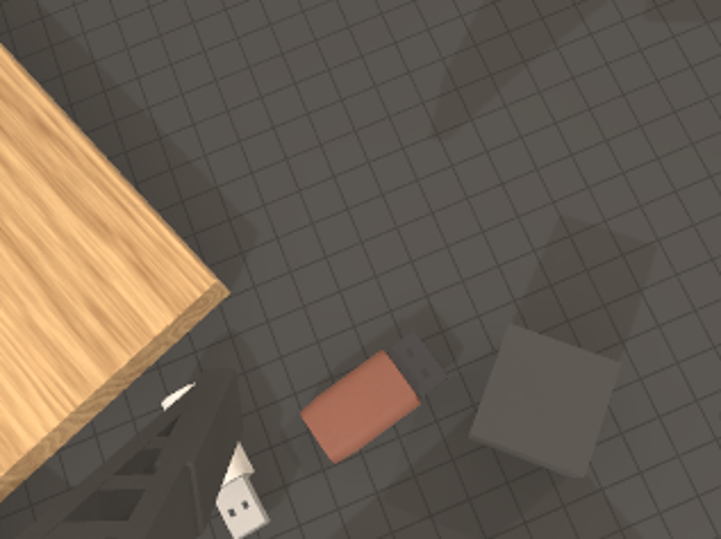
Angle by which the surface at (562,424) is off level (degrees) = 0
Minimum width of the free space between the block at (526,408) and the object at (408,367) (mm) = 10
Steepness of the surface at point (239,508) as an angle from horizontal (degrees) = 1
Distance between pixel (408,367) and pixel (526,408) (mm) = 35
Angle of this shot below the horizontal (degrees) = 74
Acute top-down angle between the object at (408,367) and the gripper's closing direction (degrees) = 35
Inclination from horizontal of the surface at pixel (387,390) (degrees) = 0
